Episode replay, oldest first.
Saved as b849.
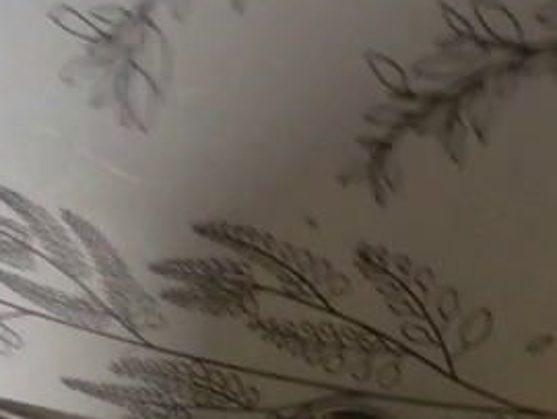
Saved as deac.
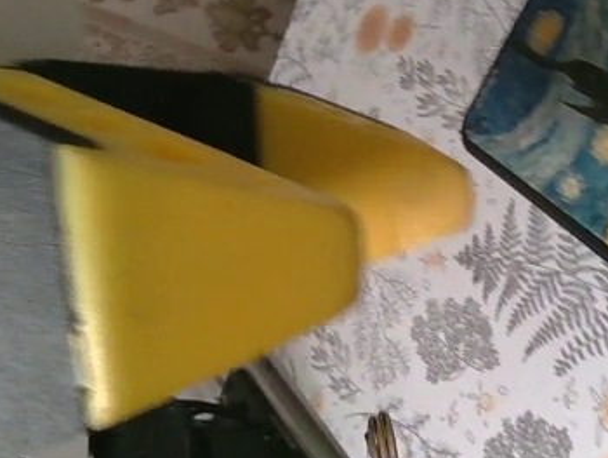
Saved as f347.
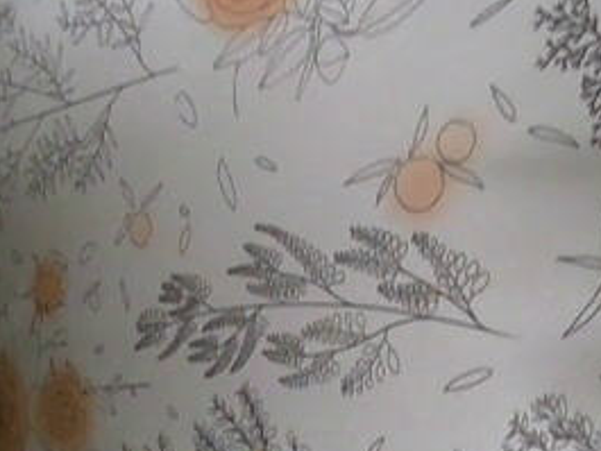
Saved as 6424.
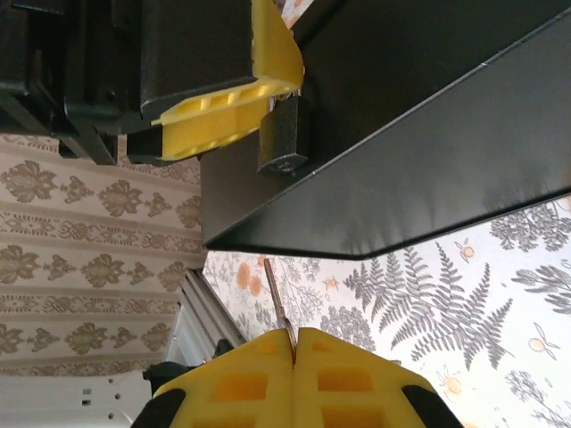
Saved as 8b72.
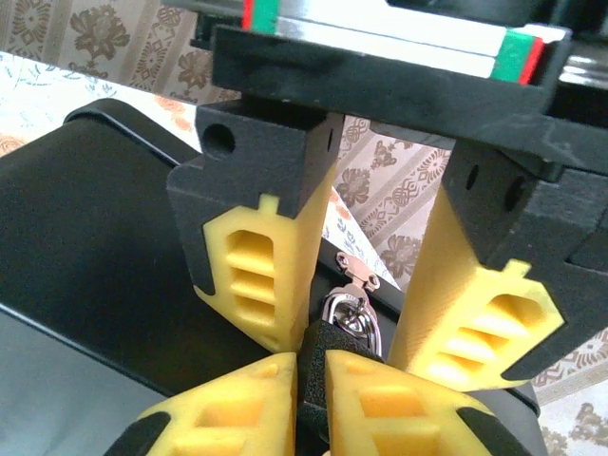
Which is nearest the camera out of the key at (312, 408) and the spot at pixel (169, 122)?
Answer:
the key at (312, 408)
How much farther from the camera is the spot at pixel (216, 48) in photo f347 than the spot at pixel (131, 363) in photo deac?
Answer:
13.3 centimetres
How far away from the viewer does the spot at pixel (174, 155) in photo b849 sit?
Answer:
8.8 centimetres
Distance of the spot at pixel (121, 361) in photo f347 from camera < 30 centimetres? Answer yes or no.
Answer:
yes
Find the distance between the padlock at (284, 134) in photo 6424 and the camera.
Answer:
15.3 centimetres
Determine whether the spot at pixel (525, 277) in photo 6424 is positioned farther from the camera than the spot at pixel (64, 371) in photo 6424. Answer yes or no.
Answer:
no
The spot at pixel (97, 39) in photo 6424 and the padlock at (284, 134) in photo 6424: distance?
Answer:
7.6 centimetres
